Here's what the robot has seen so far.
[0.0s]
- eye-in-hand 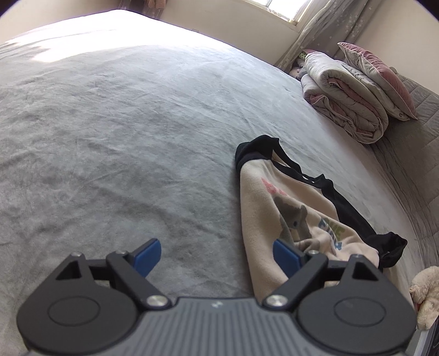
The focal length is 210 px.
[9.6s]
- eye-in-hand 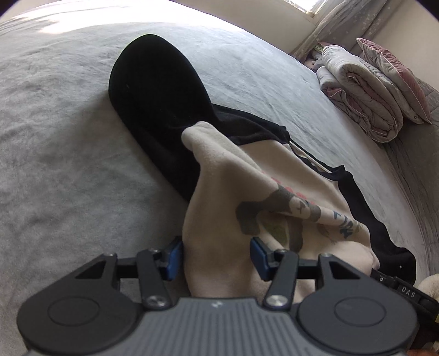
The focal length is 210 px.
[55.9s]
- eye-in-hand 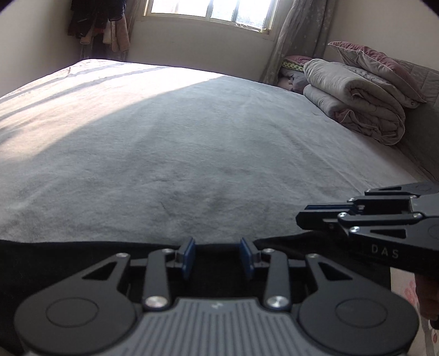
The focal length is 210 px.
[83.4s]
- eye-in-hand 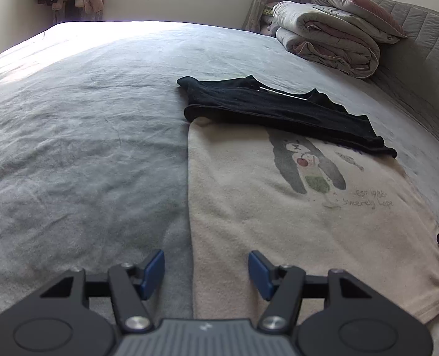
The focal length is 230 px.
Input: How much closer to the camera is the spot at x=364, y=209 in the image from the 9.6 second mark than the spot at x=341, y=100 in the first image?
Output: 463 mm
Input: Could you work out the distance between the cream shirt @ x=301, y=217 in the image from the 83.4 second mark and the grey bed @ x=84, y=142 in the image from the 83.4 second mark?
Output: 242 mm
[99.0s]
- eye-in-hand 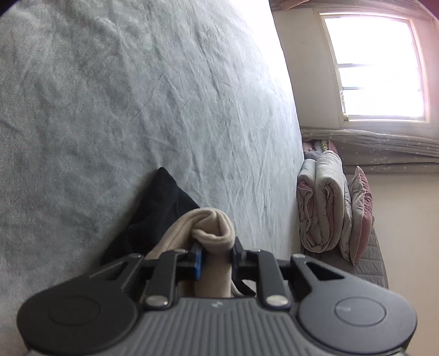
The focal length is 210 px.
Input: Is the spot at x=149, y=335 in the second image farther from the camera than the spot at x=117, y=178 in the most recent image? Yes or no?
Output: no
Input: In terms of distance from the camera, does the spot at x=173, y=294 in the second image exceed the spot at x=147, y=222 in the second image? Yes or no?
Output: no
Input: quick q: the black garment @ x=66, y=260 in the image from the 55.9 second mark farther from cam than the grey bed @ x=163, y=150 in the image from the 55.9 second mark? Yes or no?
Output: no
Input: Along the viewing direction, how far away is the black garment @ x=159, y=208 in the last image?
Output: 172 mm
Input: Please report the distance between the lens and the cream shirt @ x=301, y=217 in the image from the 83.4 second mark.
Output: 205 mm
